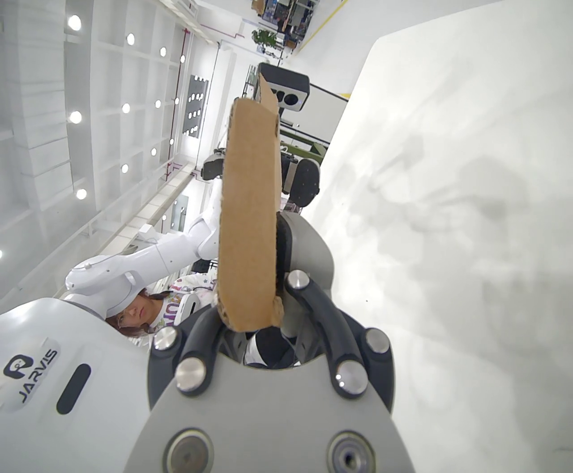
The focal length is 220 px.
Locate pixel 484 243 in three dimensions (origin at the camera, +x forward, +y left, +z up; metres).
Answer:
(0.191, -0.198, -0.018)

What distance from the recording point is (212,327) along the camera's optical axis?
7.1 cm

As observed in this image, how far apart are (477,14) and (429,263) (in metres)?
0.328

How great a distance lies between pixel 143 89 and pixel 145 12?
1.619 meters

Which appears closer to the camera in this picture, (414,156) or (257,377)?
(257,377)

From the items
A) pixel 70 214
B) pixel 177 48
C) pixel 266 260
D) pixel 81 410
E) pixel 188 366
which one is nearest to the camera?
pixel 188 366

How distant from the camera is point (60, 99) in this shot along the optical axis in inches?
135.73

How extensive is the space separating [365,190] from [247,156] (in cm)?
36.5

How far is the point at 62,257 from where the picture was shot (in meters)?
4.132

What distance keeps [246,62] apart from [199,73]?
4.958ft

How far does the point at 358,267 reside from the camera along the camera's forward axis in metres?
0.376

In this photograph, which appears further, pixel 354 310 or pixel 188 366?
pixel 354 310

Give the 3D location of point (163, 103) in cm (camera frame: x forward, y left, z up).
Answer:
(591.2, 332.7, 350.5)

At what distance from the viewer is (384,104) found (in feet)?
1.293

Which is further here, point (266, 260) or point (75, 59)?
point (75, 59)

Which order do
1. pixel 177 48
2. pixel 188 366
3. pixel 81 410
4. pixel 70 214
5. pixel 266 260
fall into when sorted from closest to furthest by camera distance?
pixel 188 366, pixel 266 260, pixel 81 410, pixel 70 214, pixel 177 48

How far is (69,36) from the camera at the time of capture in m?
2.939

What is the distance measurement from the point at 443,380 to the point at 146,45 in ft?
22.644

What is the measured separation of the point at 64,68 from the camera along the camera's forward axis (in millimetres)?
3308

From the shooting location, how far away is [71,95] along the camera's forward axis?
364.2cm

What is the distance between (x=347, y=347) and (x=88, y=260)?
2.024 ft

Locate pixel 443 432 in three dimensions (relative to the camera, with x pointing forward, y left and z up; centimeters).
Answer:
(17.8, -15.9, -19.9)

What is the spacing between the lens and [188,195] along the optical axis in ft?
20.688
